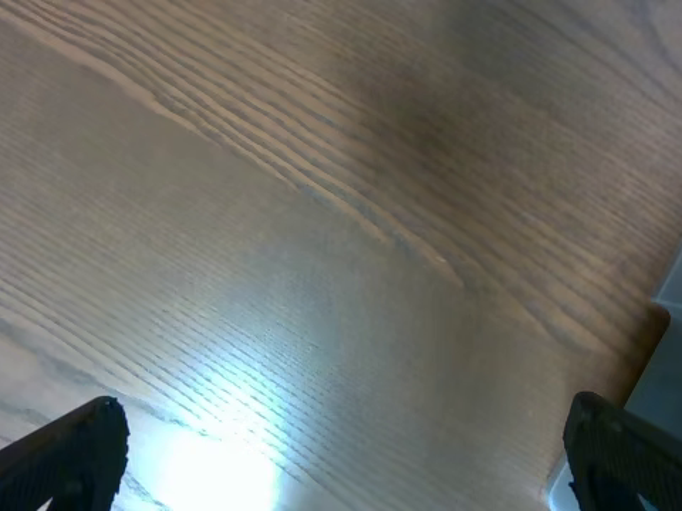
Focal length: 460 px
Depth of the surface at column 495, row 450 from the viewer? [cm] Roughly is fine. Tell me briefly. Around 34 centimetres.
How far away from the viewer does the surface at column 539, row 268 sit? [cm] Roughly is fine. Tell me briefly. Around 34 centimetres.
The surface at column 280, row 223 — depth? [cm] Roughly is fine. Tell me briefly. About 33 centimetres.
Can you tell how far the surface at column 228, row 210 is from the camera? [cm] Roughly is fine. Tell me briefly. The depth is 33 centimetres.
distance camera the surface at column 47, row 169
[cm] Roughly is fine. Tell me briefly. It's about 33 centimetres away.
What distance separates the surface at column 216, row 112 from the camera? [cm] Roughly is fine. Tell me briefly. About 33 centimetres from the camera.
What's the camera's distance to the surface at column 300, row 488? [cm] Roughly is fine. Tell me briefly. I'd estimate 33 centimetres.
